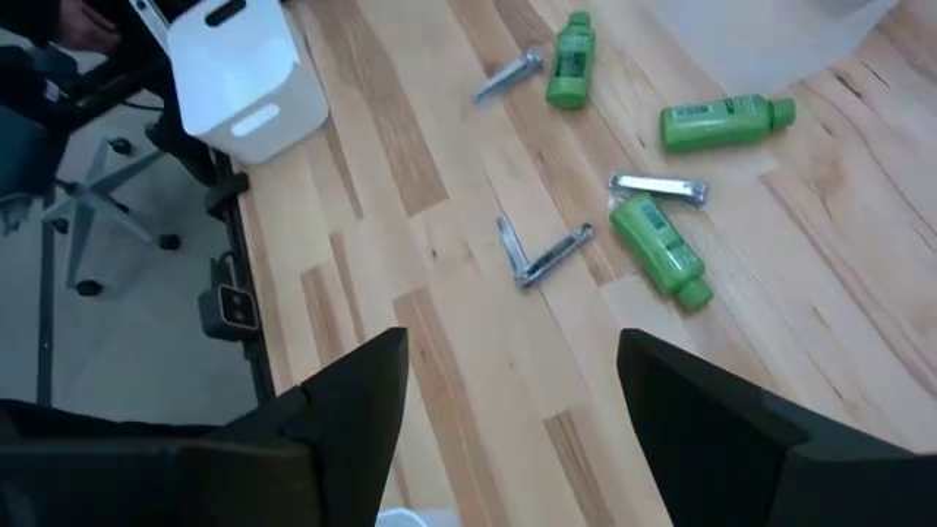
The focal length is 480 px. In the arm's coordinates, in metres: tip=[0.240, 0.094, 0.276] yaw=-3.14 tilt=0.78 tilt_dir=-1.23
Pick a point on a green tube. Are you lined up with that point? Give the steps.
Green tube: pixel (671, 264)
Spot straight below the gripper: (599, 417)
Gap right in the picture ≈ 0.065 m
Gap up in the picture ≈ 0.110 m
Picture right, in the arm's axes = (cos(yaw), sin(yaw)) = (cos(-3.14), sin(-3.14)) = (-1.000, -0.002)
Picture up, in the arm's axes = (-sin(yaw), cos(yaw)) = (0.002, -1.000)
Move = gap right * picture right + gap up * picture up = 0.065 * (-1.000, -0.002) + 0.110 * (0.002, -1.000) = (-0.065, -0.110) m
Target = tip + move = (0.240, 0.094) + (-0.065, -0.110) = (0.175, -0.016) m
Length of the move = sqrt((-0.065)^2 + (-0.110)^2) = 0.128 m
Lined up (within 0.02 m)? 0.128 >= 0.02, so no
